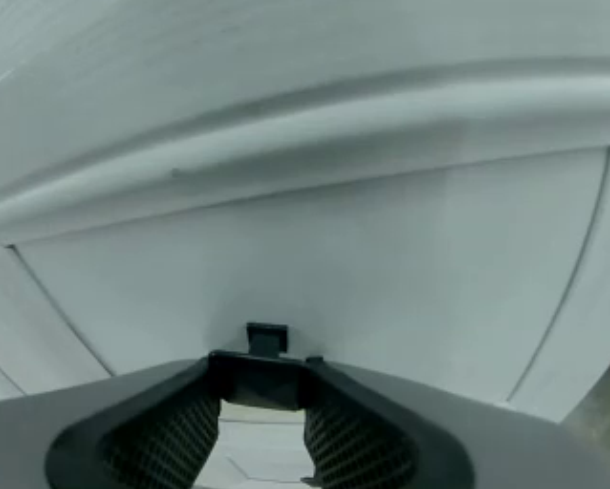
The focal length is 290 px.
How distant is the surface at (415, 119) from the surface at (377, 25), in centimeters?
2.6
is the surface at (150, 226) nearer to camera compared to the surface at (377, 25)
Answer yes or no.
No.
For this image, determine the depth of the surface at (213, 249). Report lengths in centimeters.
10.1
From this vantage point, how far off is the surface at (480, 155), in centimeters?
7.8
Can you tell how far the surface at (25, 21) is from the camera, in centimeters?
5.1
